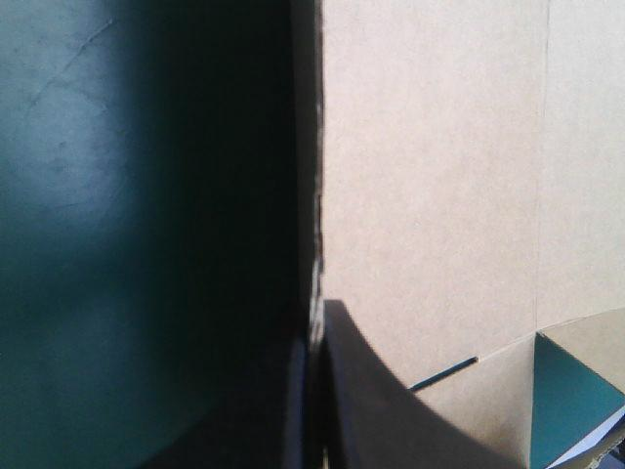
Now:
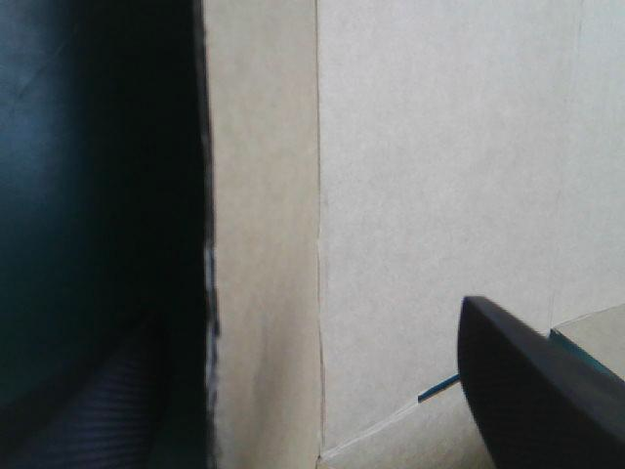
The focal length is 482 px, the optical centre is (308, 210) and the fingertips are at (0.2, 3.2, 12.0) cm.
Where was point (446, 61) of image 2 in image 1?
[418, 75]
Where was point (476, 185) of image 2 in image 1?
[452, 189]
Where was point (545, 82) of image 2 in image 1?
[515, 96]
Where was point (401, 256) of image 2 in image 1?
[383, 254]
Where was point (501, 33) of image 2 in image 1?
[469, 51]
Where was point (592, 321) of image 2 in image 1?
[578, 326]
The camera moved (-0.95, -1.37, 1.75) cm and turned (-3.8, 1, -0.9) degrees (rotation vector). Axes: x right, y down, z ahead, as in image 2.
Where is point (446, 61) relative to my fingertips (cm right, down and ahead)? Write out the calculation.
Match in image 1: (418, 75)
Lens distortion: small
Without the rotation = (418, 75) rotated by (3.8, -1, 0.9) degrees = (414, 42)
Shift in x = 414 - 446 = -32 px
Pixels from centre = 414 - 308 = 106 px
Depth = (focal length · move right - pixels from centre · move ahead) / shift = (482 · (-0.95) - 106 · 1.75) / (-32) = (-457.9 - 185.5) / (-32) = -643.4 / (-32) = 20.1 cm
Right of the camera = (x - centre x) · depth / focal length = (446 - 308) · 20.1 / 482 = 5.8 cm
Down from the camera = (y - centre y) · depth / focal length = (61 - 210) · 20.1 / 482 = -6.2 cm
Offset = (right, down, depth) - fingertips = (5.8, -6.2, 20.1) - (0.2, 3.2, 12.0) = (5.6, -9.4, 8.1) cm
Between the fingers? no
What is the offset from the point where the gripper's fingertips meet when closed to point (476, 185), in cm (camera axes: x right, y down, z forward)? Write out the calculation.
Match in image 1: (452, 189)
Lens distortion: small
Without the rotation = (452, 189) rotated by (3.8, -1, 0.9) degrees = (444, 159)
Shift in x = 444 - 476 = -32 px
Pixels from centre = 444 - 308 = 136 px
Depth = (focal length · move right - pixels from centre · move ahead) / shift = (482 · (-0.95) - 136 · 1.75) / (-32) = (-457.9 - 238) / (-32) = -695.9 / (-32) = 21.7 cm
Right of the camera = (x - centre x) · depth / focal length = (476 - 308) · 21.7 / 482 = 7.6 cm
Down from the camera = (y - centre y) · depth / focal length = (185 - 210) · 21.7 / 482 = -1.1 cm
Offset = (right, down, depth) - fingertips = (7.6, -1.1, 21.7) - (0.2, 3.2, 12.0) = (7.4, -4.3, 9.7) cm
Between the fingers? no
